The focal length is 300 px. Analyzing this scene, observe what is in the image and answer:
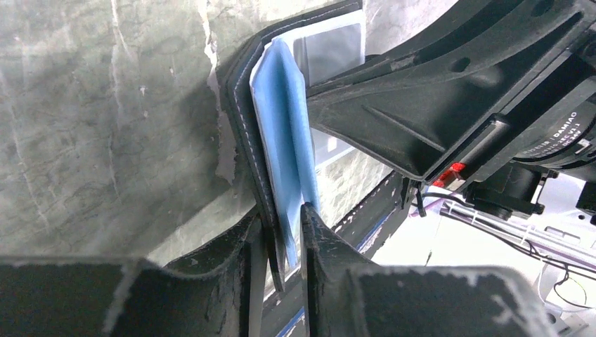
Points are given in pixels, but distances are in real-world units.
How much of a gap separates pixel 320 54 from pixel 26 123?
14.1 centimetres

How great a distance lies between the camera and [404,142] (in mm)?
170

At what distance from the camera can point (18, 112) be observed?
0.280ft

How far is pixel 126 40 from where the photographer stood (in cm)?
10.0

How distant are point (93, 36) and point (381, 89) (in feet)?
0.38

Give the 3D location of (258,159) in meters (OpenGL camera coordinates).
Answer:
(-0.015, 0.004, -0.116)

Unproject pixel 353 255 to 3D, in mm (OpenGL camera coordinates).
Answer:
(16, -23, -84)

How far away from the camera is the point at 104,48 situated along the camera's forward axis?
9.6 centimetres

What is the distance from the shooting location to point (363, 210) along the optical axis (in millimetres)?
331

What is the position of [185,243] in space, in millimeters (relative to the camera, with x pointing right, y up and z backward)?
(-55, -37, -150)

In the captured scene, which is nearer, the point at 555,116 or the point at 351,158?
the point at 555,116

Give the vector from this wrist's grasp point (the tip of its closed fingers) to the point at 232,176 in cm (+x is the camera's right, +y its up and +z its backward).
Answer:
(-2.8, 1.4, -1.1)

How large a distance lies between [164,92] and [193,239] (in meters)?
0.07

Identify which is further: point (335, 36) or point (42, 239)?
point (335, 36)

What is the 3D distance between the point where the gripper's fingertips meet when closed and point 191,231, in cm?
4.8

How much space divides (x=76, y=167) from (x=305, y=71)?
0.396 feet

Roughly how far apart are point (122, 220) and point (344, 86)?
4.62 inches

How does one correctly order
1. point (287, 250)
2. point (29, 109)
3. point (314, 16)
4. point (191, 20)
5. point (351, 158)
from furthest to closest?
point (351, 158) > point (314, 16) > point (287, 250) > point (191, 20) > point (29, 109)

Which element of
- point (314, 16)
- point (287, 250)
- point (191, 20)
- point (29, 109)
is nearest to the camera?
point (29, 109)

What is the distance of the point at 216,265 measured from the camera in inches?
2.93

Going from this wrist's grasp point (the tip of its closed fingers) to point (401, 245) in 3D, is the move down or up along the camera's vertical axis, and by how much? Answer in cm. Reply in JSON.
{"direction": "down", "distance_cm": 11.6}

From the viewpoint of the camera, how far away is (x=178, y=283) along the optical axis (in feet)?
0.14

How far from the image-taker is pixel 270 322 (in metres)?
0.24

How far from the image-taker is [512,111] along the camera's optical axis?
0.463 feet

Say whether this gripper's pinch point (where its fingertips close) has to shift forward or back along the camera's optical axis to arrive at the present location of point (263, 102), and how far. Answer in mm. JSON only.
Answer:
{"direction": "back", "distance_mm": 43}

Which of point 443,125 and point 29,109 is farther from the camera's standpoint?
point 443,125
